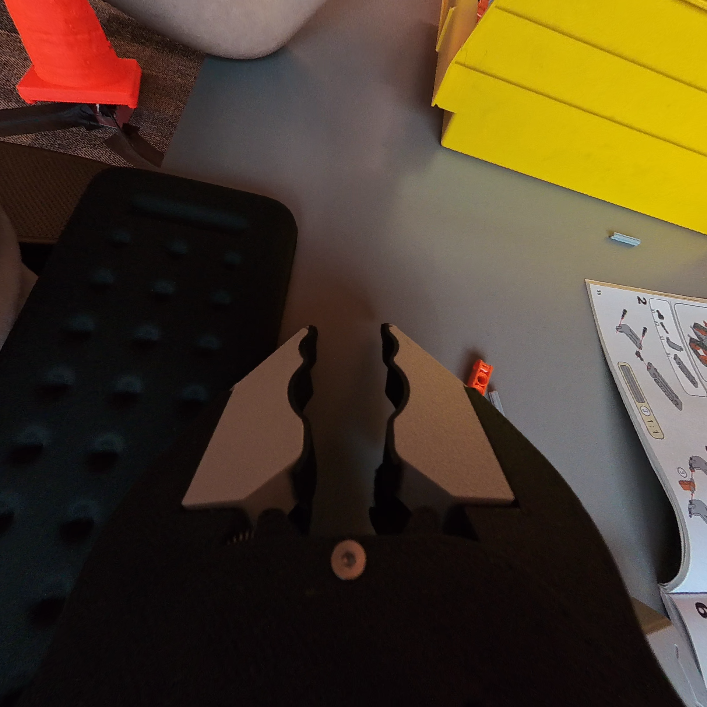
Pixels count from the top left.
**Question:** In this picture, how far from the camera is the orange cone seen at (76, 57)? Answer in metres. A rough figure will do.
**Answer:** 0.82 metres

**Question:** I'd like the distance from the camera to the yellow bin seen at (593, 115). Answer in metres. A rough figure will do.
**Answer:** 0.18 metres

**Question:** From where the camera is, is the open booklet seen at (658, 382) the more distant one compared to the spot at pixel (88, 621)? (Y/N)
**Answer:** Y

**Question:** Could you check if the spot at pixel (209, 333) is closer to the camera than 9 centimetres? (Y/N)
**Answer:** N

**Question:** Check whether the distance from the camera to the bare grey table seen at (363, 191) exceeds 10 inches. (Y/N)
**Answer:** N

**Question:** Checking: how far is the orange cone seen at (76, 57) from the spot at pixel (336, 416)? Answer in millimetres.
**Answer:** 1326 millimetres

